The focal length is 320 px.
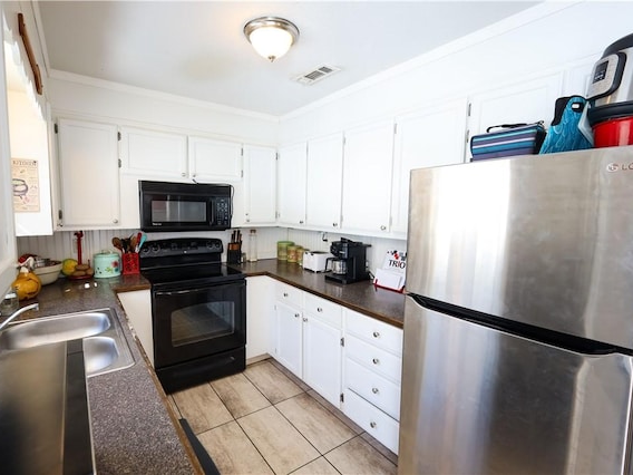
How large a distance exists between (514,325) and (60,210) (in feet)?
9.41

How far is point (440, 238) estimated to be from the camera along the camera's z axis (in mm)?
1352

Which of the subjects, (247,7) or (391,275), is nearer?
(247,7)

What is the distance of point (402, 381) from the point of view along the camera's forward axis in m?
1.55

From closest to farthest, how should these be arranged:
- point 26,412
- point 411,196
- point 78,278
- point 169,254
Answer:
1. point 26,412
2. point 411,196
3. point 78,278
4. point 169,254

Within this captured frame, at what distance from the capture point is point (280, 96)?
273 centimetres

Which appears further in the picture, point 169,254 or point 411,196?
point 169,254

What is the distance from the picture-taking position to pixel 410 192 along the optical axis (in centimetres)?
148

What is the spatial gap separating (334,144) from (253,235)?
4.53 ft

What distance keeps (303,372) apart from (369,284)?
915mm

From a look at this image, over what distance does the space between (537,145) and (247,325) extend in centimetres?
248

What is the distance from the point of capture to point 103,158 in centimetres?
242

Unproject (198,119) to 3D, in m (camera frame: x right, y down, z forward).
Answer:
(-1.06, -1.06, 2.84)

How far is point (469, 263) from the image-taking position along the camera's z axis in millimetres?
1263

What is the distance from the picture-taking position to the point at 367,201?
239 centimetres

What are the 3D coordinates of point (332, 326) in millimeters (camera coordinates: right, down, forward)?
(112, 630, 2269)

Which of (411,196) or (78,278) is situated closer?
(411,196)

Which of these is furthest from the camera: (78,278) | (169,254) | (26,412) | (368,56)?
(169,254)

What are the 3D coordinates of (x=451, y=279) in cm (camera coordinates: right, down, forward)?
(55, 17, 132)

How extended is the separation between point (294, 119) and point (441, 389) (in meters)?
2.63

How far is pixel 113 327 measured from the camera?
155 centimetres

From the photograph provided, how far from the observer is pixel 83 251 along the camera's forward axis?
2.57 m

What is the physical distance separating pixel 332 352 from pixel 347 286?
500 mm
